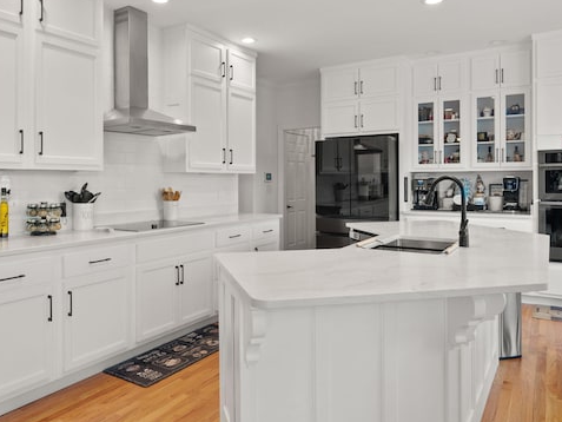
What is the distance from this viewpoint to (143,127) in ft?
11.1

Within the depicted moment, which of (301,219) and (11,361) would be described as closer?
(11,361)

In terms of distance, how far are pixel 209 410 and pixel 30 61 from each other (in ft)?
7.31

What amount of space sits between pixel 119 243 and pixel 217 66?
2.05m

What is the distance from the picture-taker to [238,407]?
1.63 m

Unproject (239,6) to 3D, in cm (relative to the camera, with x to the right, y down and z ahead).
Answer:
(-32, -160, 351)

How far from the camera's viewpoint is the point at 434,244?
2577mm

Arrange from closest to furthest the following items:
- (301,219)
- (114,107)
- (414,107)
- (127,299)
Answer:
1. (127,299)
2. (114,107)
3. (414,107)
4. (301,219)

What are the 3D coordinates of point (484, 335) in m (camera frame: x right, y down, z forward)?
(1.06, 0.64, 2.42)

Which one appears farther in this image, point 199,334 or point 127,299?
point 199,334

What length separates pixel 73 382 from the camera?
269 cm

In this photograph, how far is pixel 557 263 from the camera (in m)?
4.32

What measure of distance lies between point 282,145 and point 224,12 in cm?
281

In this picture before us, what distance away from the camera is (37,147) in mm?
2683

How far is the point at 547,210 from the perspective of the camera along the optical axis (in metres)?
4.30

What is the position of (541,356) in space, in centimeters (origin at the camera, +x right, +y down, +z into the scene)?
(176, 98, 317)

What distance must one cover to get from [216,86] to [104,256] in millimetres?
2036

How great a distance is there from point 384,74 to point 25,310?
4183 mm

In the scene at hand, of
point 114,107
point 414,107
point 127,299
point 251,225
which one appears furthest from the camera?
point 414,107

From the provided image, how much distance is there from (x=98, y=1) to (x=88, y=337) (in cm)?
221

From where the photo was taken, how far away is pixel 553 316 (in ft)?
13.5

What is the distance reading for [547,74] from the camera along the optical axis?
169 inches
